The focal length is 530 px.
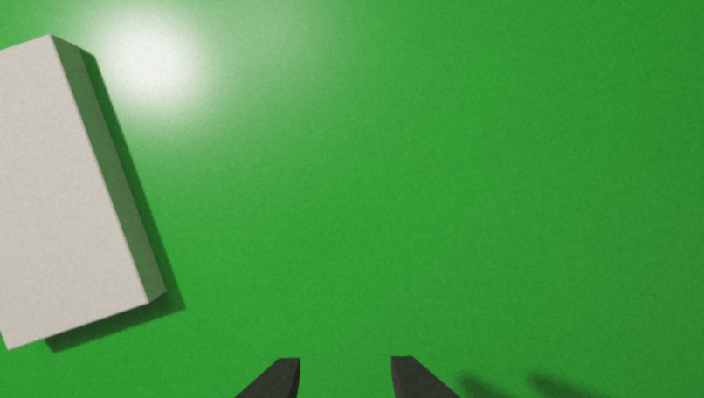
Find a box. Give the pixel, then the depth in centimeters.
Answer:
(57, 200), 27.2 centimeters

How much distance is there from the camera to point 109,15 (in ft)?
0.97

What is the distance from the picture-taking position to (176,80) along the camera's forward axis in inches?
11.73

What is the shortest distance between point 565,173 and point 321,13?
0.17 metres

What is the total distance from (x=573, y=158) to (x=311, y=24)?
167 millimetres

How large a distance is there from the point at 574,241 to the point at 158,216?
0.782 feet

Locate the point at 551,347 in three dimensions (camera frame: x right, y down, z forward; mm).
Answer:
(117, 87, 310)

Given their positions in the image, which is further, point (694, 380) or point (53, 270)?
point (694, 380)

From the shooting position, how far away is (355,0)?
0.30 meters

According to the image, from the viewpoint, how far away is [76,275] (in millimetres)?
275

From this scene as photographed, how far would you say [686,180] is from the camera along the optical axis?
0.30 meters

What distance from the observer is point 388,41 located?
29.8cm

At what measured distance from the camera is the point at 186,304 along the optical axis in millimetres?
306

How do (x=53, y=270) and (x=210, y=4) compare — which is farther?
(x=210, y=4)

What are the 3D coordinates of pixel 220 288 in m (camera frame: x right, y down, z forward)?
(-0.075, 0.051, 0.305)

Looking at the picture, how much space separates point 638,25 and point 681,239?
12.5cm

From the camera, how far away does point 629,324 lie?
0.31m
